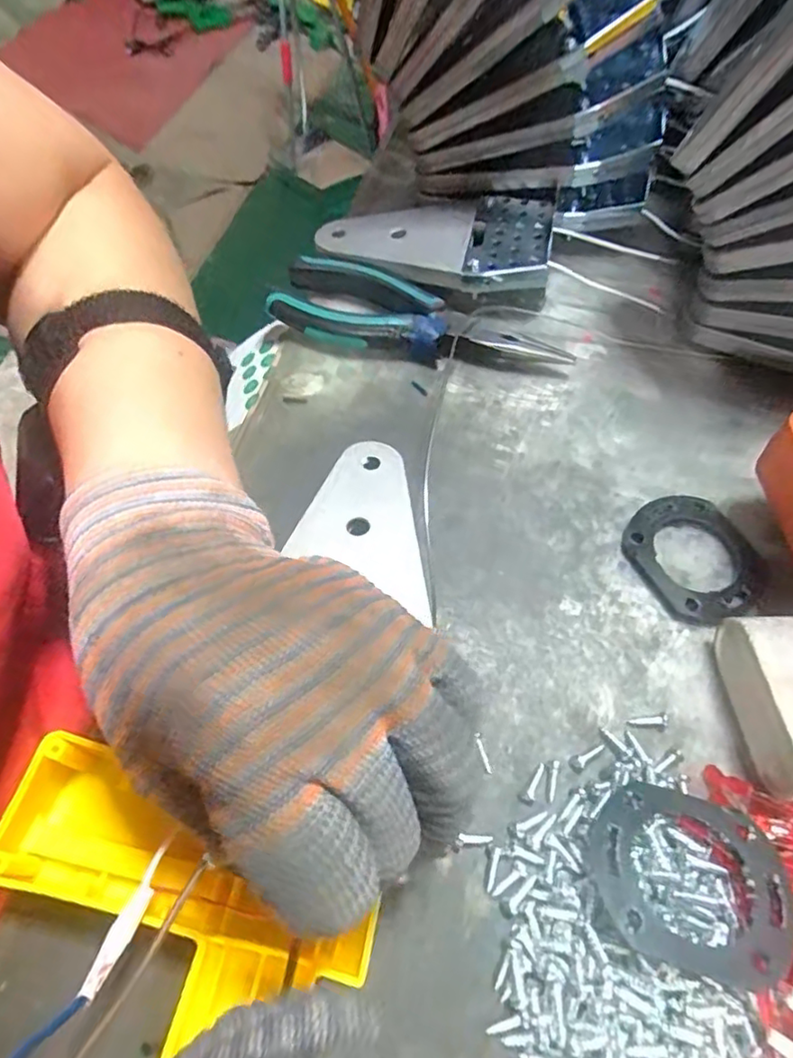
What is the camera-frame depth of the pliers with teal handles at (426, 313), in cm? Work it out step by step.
Opposite edges: (276, 290), (572, 364)
Real size across the view ≈ 16.3 cm
Apparent size = √((572 - 276)² + (364 - 290)²) = 305 px
Focal length ≈ 590 px
Distance from the camera = focal length · real size / apparent size = 590 · 16.3 / 305 = 31.5 cm
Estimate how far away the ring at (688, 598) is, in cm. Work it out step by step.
Opposite edges: (649, 502), (740, 615)
Real size across the view ≈ 6.3 cm
Apparent size = √((740 - 649)² + (615 - 502)²) = 145 px
Distance from the camera = focal length · real size / apparent size = 590 · 6.3 / 145 = 25.6 cm
